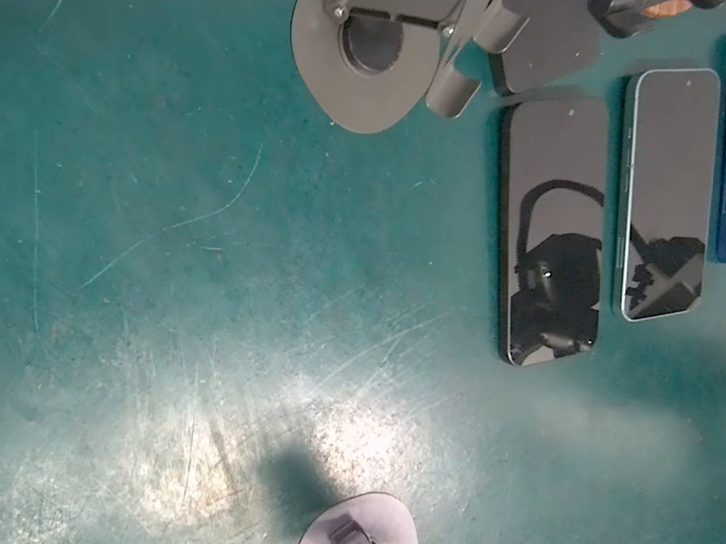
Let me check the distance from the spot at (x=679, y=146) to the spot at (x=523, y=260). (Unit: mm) 137
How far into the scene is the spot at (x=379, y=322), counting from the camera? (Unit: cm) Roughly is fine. 31
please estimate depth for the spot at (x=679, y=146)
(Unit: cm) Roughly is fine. 42
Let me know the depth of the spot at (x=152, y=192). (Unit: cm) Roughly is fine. 24
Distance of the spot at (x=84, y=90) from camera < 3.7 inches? No.
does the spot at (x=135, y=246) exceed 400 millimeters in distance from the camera No.
